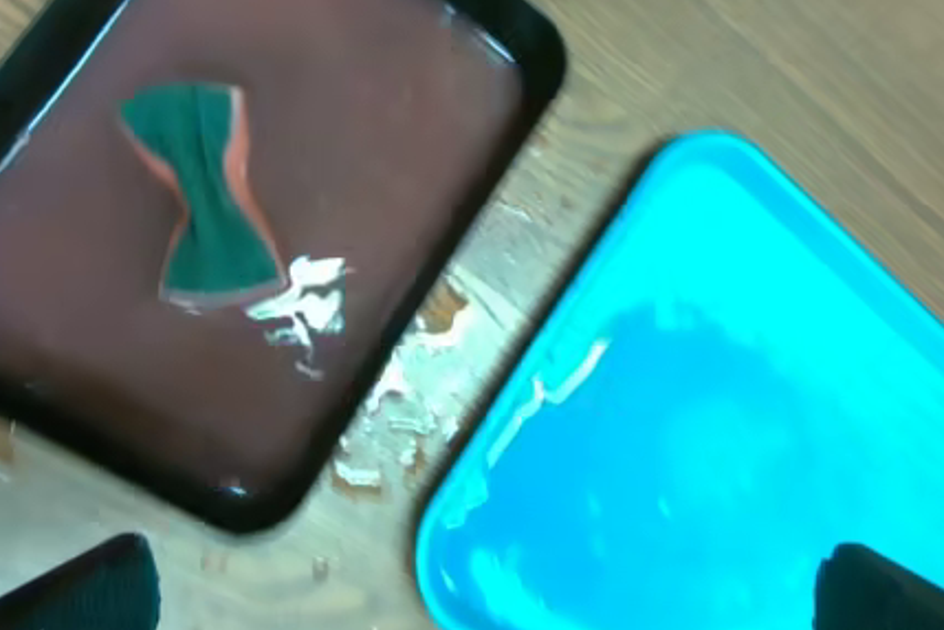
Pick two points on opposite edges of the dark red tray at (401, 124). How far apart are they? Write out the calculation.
True size ≈ 20.1 cm
Opposite edges: (13, 50), (418, 303)
Size in the image = sqrt((418 - 13)^2 + (303 - 50)^2) = 478 px
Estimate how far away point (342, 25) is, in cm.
33.8
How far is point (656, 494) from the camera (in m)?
0.39
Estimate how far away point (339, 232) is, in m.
0.34
